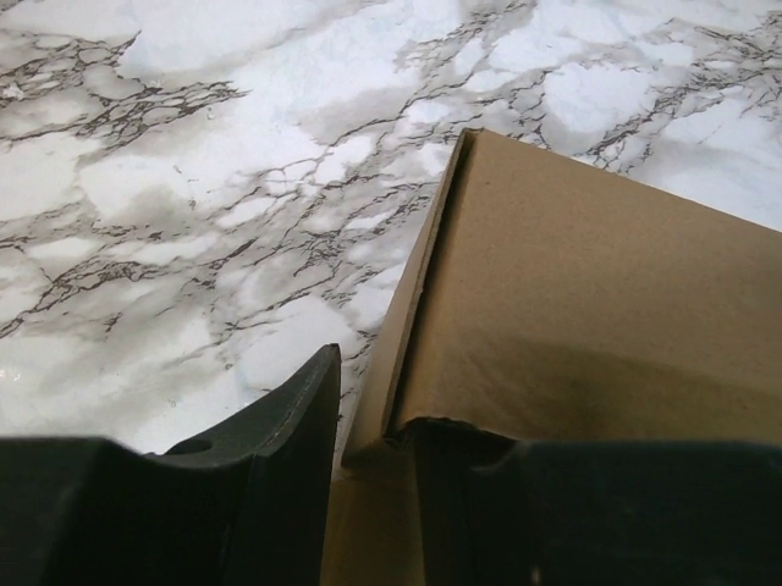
- What's the sideways correction so the jaws line up with the brown cardboard paper box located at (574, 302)?
- 3 cm right.
- Estimate depth: the brown cardboard paper box.
- 7 cm.
